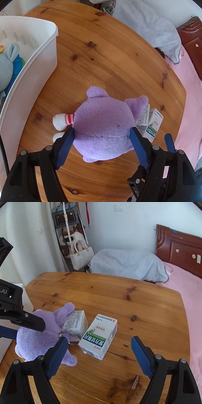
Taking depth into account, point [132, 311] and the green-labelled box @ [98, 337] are 10 cm apart.
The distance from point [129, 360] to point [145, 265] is 57 cm.
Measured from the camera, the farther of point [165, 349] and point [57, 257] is point [57, 257].
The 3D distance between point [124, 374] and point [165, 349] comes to 8 cm.
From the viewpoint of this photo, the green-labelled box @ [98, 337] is 12 cm away.
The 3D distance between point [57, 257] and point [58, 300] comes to 54 cm.
